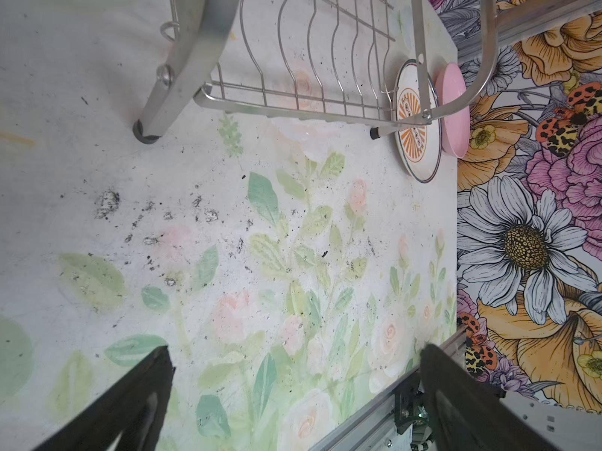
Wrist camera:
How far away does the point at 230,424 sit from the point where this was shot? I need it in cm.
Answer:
22.5 centimeters.
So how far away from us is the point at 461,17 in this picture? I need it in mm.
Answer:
629 millimeters.
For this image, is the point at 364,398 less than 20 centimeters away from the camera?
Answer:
No.
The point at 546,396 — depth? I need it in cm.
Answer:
60.5 centimeters.
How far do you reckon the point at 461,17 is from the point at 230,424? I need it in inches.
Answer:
35.4 inches.
